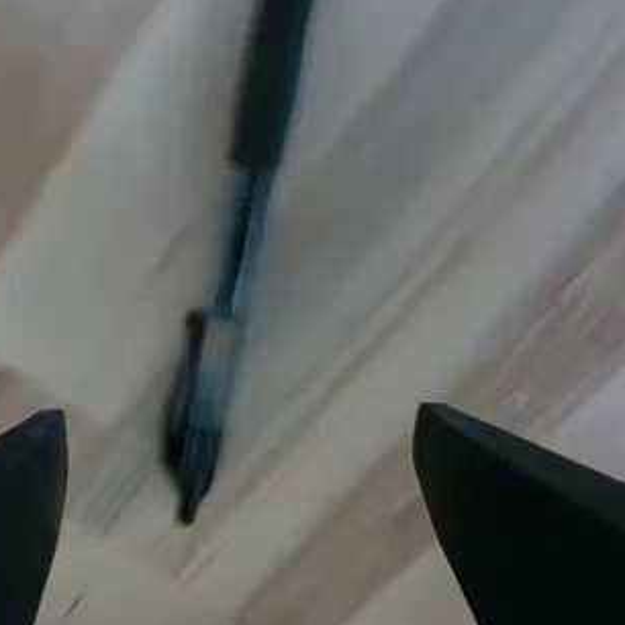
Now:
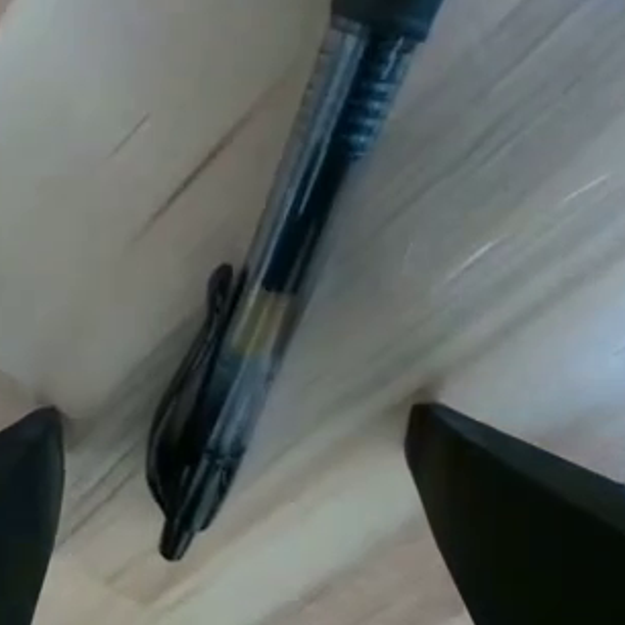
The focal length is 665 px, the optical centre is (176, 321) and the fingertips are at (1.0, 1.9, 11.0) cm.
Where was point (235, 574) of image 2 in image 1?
[236, 542]
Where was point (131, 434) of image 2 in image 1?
[147, 435]
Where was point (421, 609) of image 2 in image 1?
[388, 555]
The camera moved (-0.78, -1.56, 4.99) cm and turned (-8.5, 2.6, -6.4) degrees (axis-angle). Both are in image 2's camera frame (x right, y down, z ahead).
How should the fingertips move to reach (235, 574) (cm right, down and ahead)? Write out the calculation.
Same point in image 1: (236, 542)
Lens distortion: small
Without the rotation = (236, 542) rotated by (8.5, -2.6, 6.4) degrees = (185, 440)
Shift in y = 440 - 574 = -134 px
Pixels from centre = 440 - 321 = 119 px
Depth = (focal length * move down - pixels from centre * move ahead) / shift = (665 * (-1.56) - 119 * 4.99) / (-134) = (-1037.4 - 593.81) / (-134) = -1631.21 / (-134) = 12.2 cm
Right of the camera = (x - centre x) * depth / focal length = (235 - 176) * 12.2 / 665 = 1.1 cm
Down from the camera = (y - centre y) * depth / focal length = (574 - 321) * 12.2 / 665 = 4.6 cm
From the fingertips = (right, down, depth) - fingertips = (1.1, 4.6, 12.2) - (1.0, 1.9, 11.0) = (0.1, 2.7, 1.2) cm
Would the fingertips close on that exact spot? no
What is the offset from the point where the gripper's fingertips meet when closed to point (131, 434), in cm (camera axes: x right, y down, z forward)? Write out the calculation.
Same point in image 1: (147, 435)
Lens distortion: small
Without the rotation = (147, 435) rotated by (8.5, -2.6, 6.4) degrees = (110, 330)
Shift in y = 330 - 434 = -104 px
Pixels from centre = 330 - 321 = 9 px
Depth = (focal length * move down - pixels from centre * move ahead) / shift = (665 * (-1.56) - 9 * 4.99) / (-104) = (-1037.4 - 44.91) / (-104) = -1082.31 / (-104) = 10.4 cm
Right of the camera = (x - centre x) * depth / focal length = (131 - 176) * 10.4 / 665 = -0.7 cm
Down from the camera = (y - centre y) * depth / focal length = (434 - 321) * 10.4 / 665 = 1.8 cm
From the fingertips = (right, down, depth) - fingertips = (-0.7, 1.8, 10.4) - (1.0, 1.9, 11.0) = (-1.7, -0.1, -0.6) cm
Would the fingertips close on that exact spot? yes
